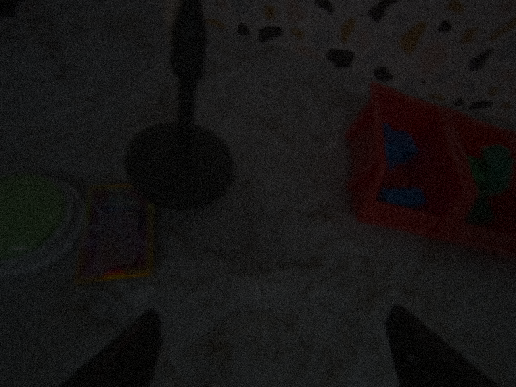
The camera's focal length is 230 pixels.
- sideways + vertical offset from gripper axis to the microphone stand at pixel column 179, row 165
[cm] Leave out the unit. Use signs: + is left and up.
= [9.6, 0.3]
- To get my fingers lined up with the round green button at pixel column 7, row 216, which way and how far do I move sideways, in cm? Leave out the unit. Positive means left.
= 21.4
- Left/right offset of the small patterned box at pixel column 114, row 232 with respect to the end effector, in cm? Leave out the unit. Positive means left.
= 14.5
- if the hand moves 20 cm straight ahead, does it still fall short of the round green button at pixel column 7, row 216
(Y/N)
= N
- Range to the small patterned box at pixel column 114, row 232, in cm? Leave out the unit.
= 21.5
